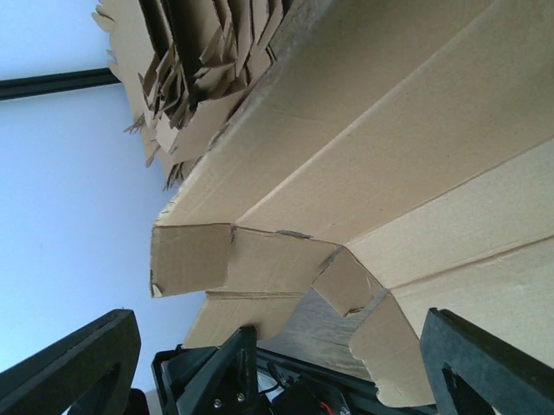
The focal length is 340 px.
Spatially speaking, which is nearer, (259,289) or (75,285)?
(259,289)

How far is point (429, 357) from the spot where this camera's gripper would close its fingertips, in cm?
4.4

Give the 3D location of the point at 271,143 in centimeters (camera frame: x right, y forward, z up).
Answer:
(-0.2, 13.2, 2.5)

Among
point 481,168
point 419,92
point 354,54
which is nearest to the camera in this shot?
point 354,54

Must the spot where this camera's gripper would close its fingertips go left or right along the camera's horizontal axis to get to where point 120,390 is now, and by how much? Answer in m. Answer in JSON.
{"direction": "left", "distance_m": 0.044}

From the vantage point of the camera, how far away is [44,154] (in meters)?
0.732

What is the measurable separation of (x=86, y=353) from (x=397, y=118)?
13.1 centimetres

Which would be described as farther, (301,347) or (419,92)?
(301,347)

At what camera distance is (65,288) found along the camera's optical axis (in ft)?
2.261

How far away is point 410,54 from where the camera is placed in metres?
0.111

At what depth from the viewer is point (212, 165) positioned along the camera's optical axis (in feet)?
0.460

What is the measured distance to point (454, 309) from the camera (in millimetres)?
225

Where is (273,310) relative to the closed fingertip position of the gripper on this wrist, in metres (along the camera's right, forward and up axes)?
(-0.003, 0.161, -0.044)

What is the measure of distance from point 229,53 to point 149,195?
53.2 cm

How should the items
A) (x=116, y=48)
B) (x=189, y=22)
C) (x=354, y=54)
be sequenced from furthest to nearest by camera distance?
(x=116, y=48) → (x=189, y=22) → (x=354, y=54)

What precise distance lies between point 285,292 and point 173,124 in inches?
9.96

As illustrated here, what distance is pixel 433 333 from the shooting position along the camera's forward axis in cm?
9.5

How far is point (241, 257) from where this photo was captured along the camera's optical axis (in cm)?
21.0

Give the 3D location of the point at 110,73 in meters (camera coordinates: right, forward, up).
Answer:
(-0.403, 0.819, 0.327)

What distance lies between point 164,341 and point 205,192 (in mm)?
695

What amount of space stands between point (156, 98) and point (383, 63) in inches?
13.66

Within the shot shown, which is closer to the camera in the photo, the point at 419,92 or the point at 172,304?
the point at 419,92

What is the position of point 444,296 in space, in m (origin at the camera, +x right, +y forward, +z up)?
(0.114, 0.226, -0.060)

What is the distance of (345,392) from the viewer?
1.468 ft

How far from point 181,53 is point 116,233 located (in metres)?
0.484

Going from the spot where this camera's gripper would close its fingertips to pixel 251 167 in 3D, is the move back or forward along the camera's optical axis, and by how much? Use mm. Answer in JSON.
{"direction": "forward", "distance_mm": 50}

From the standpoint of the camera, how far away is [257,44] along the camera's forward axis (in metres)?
0.319
